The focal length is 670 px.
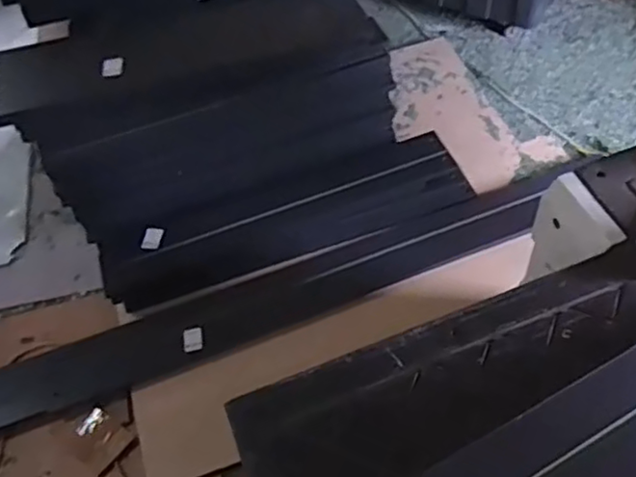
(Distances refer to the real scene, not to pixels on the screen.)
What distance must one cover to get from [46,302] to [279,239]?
0.64 metres

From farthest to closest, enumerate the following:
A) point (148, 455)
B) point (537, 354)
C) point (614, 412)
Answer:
point (148, 455), point (537, 354), point (614, 412)

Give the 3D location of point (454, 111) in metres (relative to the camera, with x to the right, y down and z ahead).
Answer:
(0.449, -0.412, 2.126)

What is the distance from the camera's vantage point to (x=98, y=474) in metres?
1.55

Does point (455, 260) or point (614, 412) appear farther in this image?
point (455, 260)

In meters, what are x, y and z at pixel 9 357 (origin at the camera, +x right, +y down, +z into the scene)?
(-0.758, 0.296, 1.742)

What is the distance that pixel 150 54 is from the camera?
1.70 m

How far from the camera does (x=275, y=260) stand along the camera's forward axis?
179.4 centimetres

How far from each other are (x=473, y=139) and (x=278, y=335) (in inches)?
34.25

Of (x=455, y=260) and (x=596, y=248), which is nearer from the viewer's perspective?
(x=596, y=248)

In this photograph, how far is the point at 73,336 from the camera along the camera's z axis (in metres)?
1.75

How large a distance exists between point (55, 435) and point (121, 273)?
41.6cm

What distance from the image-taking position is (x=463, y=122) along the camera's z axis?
6.848ft

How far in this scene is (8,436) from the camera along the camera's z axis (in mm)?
1611

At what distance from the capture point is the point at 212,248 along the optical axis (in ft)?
5.82

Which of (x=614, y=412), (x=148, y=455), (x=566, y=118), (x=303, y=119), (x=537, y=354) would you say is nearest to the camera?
(x=614, y=412)

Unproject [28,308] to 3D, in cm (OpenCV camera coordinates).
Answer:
(-75.8, 18.8, 185.4)

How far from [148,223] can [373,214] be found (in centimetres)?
58.7

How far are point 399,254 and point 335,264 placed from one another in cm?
17.5

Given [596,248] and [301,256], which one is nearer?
[596,248]

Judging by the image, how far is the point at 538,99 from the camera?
209.8 cm

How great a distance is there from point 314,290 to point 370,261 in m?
0.17

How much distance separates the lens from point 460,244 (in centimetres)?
180.9
